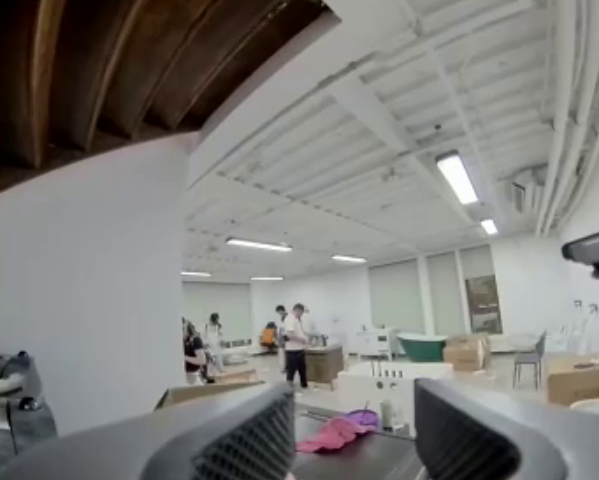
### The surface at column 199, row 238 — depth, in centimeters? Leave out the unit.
426.3

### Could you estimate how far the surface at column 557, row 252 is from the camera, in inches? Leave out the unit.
128.5

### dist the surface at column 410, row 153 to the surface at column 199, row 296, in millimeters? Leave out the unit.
4516

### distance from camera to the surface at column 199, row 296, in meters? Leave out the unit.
5.006

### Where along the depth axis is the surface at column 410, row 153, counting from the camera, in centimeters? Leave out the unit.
188.5

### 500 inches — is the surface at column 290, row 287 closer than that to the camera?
yes

